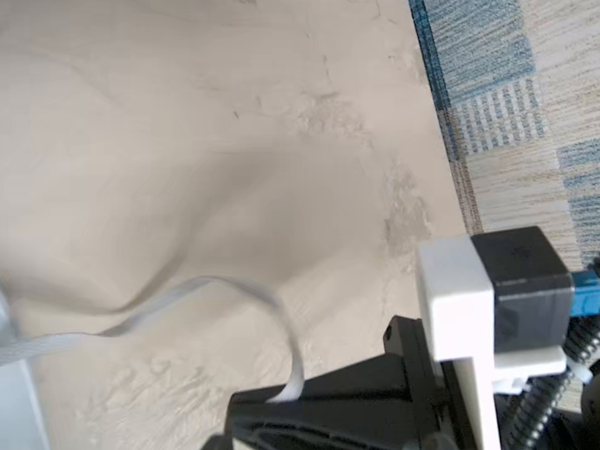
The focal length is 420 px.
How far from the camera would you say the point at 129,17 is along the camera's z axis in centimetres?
27.9

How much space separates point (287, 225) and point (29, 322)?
0.576ft

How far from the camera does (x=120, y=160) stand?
266 millimetres

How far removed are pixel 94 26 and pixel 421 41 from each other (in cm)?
42.5

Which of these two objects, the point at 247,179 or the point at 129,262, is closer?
the point at 129,262

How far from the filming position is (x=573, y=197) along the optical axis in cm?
46.4

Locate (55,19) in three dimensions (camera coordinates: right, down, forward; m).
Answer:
(-0.139, -0.111, 0.252)

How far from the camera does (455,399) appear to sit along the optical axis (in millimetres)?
176

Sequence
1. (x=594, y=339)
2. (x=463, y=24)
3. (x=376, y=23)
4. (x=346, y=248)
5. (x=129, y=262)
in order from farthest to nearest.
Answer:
(x=463, y=24) > (x=376, y=23) > (x=346, y=248) > (x=129, y=262) > (x=594, y=339)

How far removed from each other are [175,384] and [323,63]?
0.275 meters

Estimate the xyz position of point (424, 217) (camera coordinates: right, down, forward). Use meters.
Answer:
(0.138, -0.008, 0.455)

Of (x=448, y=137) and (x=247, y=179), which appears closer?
(x=247, y=179)

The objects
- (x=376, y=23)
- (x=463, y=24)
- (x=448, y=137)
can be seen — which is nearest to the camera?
(x=376, y=23)

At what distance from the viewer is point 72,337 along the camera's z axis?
0.235 metres

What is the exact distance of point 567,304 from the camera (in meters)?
0.129

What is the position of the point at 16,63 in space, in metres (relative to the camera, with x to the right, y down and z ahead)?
(-0.152, -0.082, 0.238)

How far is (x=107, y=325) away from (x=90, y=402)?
3.9 centimetres

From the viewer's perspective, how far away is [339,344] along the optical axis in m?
0.359

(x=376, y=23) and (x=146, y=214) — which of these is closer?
(x=146, y=214)

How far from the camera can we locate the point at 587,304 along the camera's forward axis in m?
0.139

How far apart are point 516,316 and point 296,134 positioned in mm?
254

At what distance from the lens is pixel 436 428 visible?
0.172m

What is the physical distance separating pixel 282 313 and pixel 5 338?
17.5 centimetres
